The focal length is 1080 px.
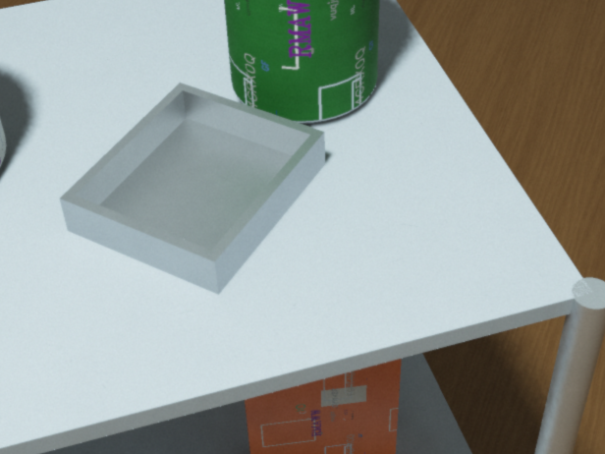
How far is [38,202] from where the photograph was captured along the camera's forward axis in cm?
49.1

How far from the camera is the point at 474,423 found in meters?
0.96

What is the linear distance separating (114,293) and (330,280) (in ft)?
0.30

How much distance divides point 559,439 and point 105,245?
22.8 cm

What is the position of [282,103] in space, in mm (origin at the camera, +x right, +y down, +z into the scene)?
(-10, -59, 514)

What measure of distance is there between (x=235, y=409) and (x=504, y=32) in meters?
0.84

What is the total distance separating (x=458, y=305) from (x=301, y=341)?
6.7cm

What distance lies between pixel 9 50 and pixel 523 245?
0.965 feet

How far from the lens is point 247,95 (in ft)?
1.72

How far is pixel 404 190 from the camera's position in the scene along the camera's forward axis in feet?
1.61

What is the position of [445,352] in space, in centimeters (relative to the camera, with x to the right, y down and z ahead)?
(13.4, 11.8, 101.3)

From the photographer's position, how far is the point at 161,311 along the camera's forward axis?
1.455 feet

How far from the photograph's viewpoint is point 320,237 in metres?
0.47

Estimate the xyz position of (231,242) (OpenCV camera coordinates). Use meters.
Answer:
(-0.029, 0.006, 0.443)

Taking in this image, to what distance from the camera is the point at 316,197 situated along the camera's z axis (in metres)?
0.49

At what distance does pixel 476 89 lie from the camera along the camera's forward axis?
1.29 meters

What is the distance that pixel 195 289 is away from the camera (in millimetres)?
451
